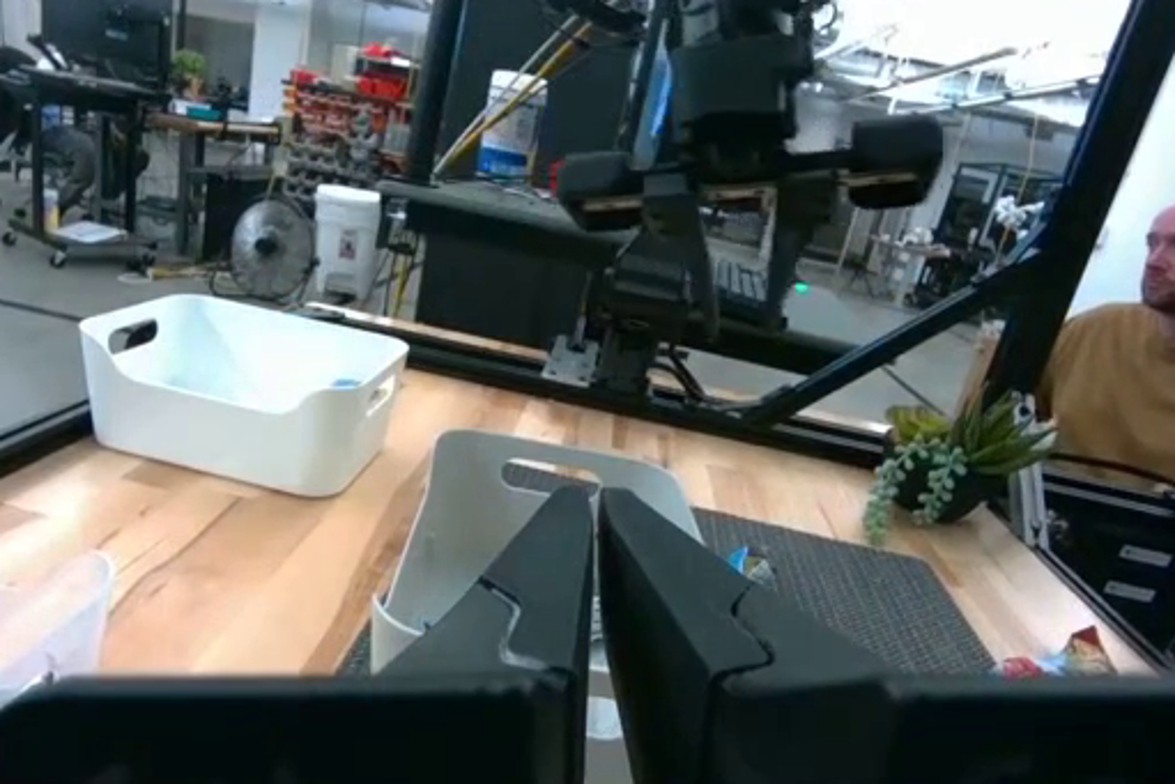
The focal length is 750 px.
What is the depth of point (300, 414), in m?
0.576
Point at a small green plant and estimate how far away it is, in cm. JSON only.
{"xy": [982, 442], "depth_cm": 77.2}
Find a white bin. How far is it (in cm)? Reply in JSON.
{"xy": [281, 362], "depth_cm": 77.3}
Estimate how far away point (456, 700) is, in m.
0.035
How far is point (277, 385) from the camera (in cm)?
77.4
